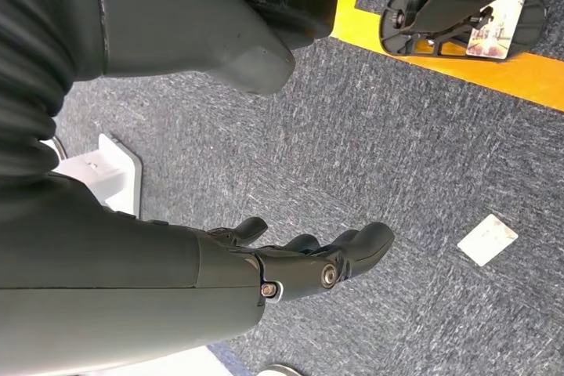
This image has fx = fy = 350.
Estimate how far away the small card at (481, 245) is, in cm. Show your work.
Actual size ~ 7.9 cm
Edges: (470, 258), (503, 224)
Size in the image = sqrt((503 - 470)**2 + (258 - 224)**2) = 47 px
Depth = focal length * actual size / size in the image = 350 * 7.9 / 47 = 58.8 cm
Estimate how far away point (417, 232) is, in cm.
63.7
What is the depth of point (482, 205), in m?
0.554
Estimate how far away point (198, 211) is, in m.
1.072
